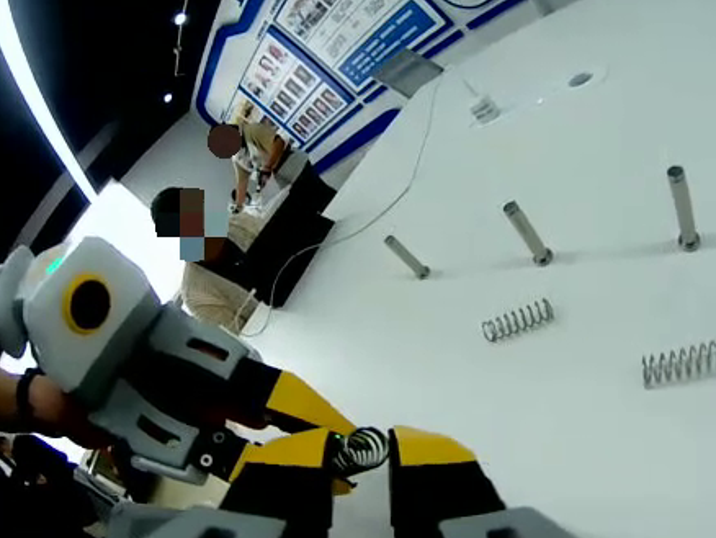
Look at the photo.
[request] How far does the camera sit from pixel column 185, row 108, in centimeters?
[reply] The camera sees pixel column 185, row 108 at a depth of 416.4 centimeters.
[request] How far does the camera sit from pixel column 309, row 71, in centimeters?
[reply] The camera sees pixel column 309, row 71 at a depth of 272.4 centimeters.
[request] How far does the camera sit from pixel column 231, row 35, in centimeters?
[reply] The camera sees pixel column 231, row 35 at a depth of 268.1 centimeters.
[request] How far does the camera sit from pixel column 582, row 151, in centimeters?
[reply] The camera sees pixel column 582, row 151 at a depth of 27.3 centimeters.
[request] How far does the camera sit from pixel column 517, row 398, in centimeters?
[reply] The camera sees pixel column 517, row 398 at a depth of 18.7 centimeters.
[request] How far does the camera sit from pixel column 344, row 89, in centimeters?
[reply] The camera sees pixel column 344, row 89 at a depth of 275.0 centimeters.
